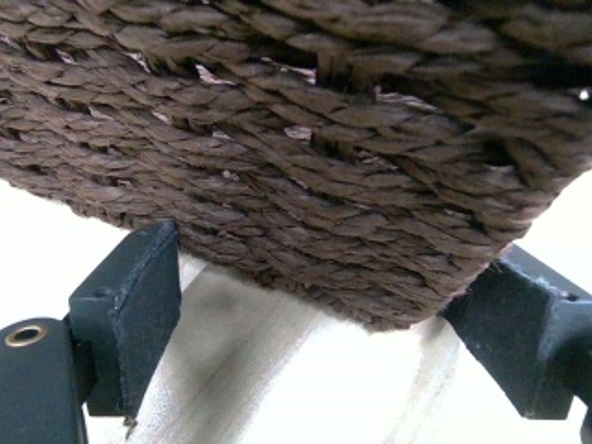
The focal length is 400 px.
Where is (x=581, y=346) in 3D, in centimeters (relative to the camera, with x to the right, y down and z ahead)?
(4.4, 1.9, 6.4)

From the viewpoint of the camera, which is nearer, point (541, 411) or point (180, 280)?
point (541, 411)

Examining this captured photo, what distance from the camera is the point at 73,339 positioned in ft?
0.20

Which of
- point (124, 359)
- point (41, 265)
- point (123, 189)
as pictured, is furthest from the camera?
point (41, 265)

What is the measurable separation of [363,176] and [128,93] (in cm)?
4.6

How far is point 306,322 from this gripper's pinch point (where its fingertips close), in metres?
0.02

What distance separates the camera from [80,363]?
2.33 inches

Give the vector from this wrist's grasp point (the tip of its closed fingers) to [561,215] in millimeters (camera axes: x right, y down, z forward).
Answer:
(76, -8, 13)

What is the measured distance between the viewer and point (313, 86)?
0.05 meters

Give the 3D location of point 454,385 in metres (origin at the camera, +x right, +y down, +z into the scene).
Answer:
(0.038, 0.040, 0.099)

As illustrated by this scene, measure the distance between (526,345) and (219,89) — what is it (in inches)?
2.54

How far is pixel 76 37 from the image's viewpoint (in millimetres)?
61

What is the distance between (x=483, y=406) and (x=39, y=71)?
0.12m

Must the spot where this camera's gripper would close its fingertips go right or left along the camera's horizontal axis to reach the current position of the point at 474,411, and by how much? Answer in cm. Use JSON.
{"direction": "right", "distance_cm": 3.8}

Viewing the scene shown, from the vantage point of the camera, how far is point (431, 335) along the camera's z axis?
0.10m

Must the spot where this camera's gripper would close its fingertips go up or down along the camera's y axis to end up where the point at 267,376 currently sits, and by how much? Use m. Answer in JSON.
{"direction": "down", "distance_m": 0.032}

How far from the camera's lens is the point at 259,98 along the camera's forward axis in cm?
6.0

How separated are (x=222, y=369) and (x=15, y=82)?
0.08m

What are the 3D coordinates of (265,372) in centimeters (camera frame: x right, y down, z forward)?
(-0.8, 3.7, 9.9)

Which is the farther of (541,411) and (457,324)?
(457,324)

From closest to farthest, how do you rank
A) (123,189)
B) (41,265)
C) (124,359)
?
(124,359), (123,189), (41,265)

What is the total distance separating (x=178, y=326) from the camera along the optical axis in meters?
0.09

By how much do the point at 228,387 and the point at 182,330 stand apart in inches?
0.72

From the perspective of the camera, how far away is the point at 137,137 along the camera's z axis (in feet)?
0.27

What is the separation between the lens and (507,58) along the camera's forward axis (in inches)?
1.59

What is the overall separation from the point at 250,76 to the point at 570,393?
0.229 ft

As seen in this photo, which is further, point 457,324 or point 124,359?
point 457,324
